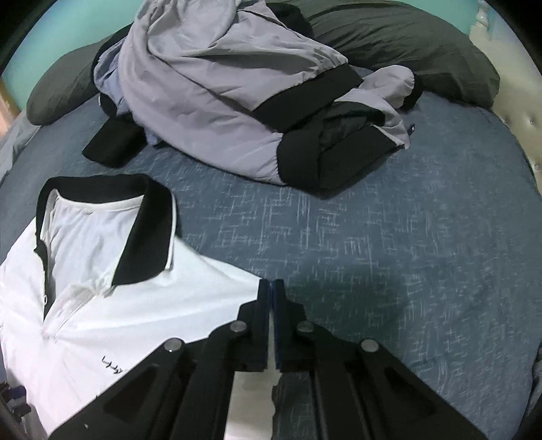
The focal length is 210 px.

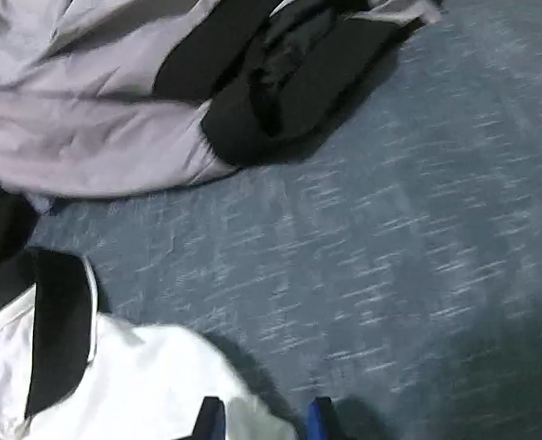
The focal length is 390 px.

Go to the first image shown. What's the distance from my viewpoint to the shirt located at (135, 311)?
13.1 cm
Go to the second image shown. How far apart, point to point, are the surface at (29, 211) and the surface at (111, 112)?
12.5 cm
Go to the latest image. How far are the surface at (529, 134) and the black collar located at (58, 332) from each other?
26.9 cm
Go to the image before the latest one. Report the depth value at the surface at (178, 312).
13.4 cm
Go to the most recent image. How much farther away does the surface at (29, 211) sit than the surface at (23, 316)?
9.0 cm
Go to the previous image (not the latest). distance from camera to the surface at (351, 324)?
13.5 cm
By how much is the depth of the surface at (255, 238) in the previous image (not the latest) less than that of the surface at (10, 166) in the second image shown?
9.9 cm
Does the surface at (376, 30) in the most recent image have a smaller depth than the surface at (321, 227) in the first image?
no
